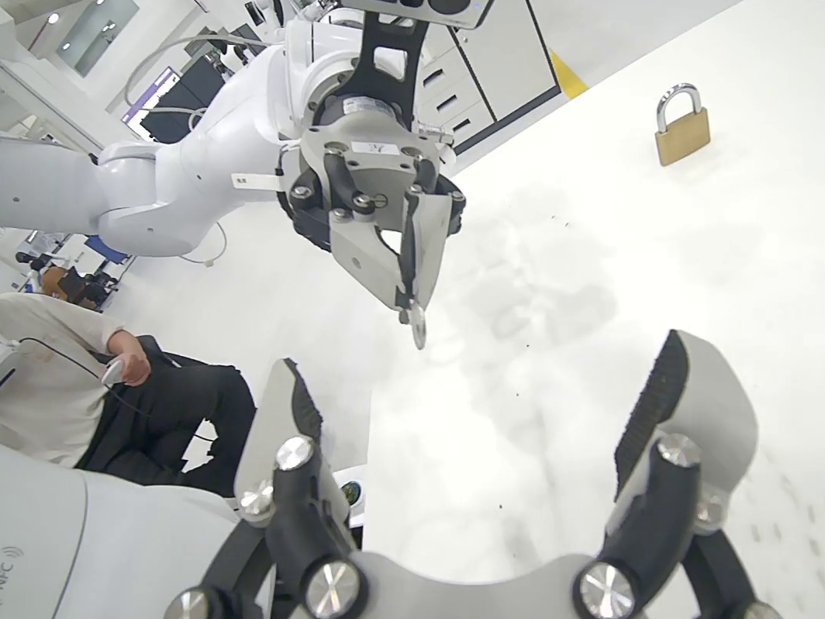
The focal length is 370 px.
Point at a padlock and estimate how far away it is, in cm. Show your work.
Position in the image: (688, 134)
Opposite edges: (657, 127), (707, 119)
Apparent size = sqrt((707 - 657)**2 + (127 - 119)**2) = 51 px
Actual size ~ 4.3 cm
Distance from the camera = focal length * actual size / apparent size = 370 * 4.3 / 51 = 31.2 cm
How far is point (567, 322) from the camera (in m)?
0.31
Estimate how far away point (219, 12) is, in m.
4.18
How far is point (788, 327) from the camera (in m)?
0.22
